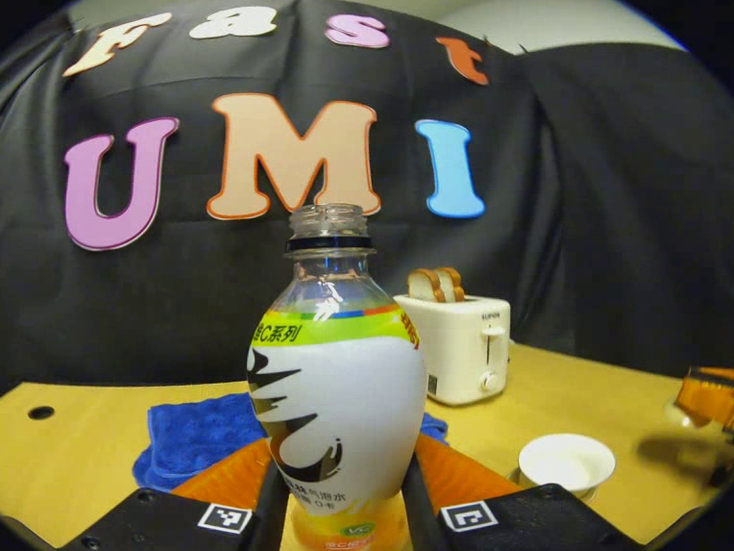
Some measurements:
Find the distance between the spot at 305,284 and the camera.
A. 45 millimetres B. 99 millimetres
B.
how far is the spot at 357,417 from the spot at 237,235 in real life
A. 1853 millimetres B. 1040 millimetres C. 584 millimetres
C.
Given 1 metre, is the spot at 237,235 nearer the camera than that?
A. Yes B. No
A.
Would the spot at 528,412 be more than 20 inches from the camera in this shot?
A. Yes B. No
B.
